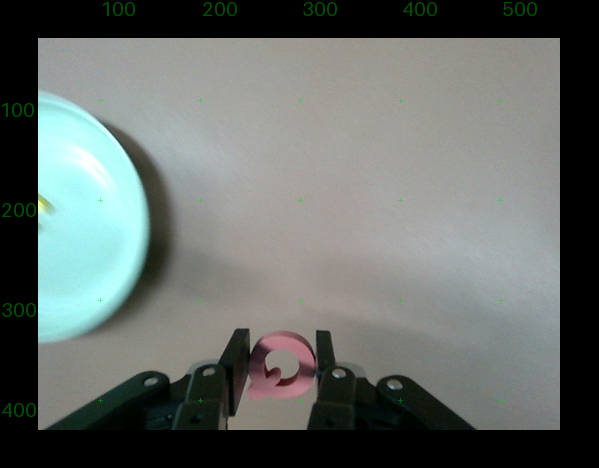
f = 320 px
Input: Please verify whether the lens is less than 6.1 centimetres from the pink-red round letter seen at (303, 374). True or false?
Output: false
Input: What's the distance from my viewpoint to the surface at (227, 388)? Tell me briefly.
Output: I'd estimate 11.9 centimetres.
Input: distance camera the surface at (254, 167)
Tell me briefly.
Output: Estimated at 26.9 centimetres.
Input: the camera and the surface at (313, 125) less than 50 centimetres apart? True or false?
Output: true
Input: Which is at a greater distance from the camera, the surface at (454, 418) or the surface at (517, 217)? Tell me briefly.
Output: It would be the surface at (517, 217).
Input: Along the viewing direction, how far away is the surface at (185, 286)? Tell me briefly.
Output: Looks like 27.6 centimetres.
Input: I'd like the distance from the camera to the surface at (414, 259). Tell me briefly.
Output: Its depth is about 27.0 centimetres.
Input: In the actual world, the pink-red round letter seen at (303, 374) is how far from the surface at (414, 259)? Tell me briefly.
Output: About 15.9 centimetres apart.
